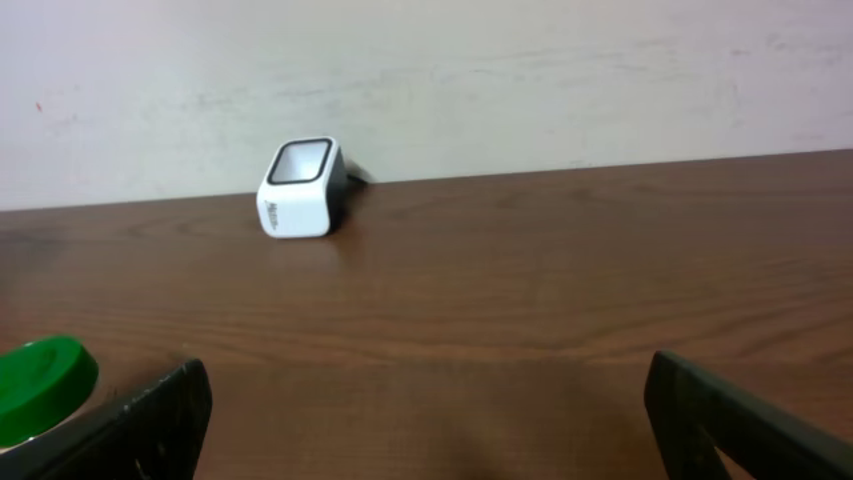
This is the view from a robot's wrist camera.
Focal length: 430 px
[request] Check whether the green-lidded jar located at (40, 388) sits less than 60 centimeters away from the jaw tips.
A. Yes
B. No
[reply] A. Yes
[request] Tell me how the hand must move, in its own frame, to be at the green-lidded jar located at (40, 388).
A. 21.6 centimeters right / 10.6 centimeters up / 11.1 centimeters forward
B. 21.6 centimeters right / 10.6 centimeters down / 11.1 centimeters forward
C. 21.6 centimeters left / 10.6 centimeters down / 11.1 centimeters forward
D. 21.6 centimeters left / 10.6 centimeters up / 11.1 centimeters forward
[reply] C. 21.6 centimeters left / 10.6 centimeters down / 11.1 centimeters forward
